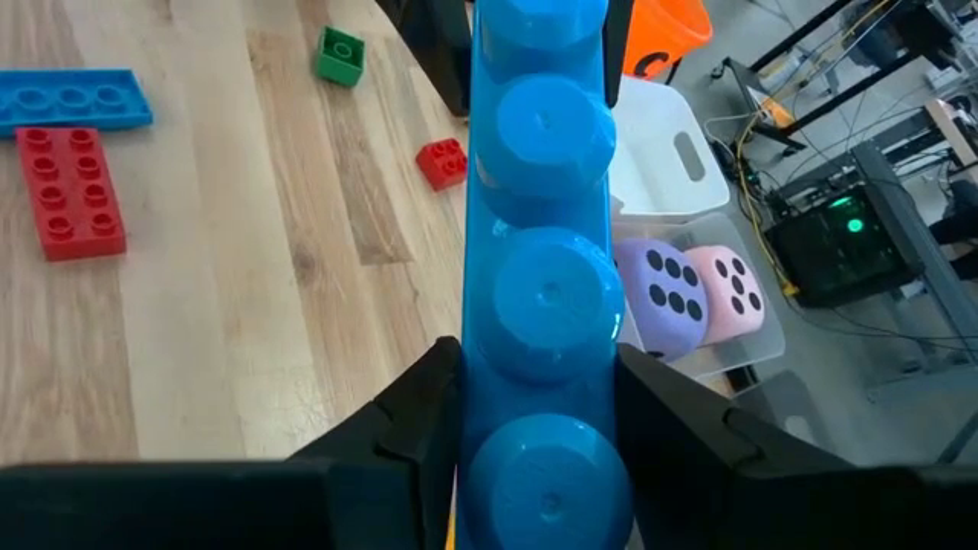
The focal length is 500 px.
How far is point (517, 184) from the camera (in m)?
0.095
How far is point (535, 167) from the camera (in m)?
0.093
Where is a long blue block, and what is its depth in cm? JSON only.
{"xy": [544, 491], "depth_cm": 7.4}
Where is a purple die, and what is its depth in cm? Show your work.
Position in the image: (660, 280)
Edge pixels: (647, 240), (685, 353)
Size in pixels = sqrt((685 - 647)^2 + (353 - 240)^2) = 119 px
Physical size ≈ 8.7 cm
Depth = focal length * physical size / size in pixels = 500 * 8.7 / 119 = 36.6 cm
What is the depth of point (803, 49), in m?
3.286
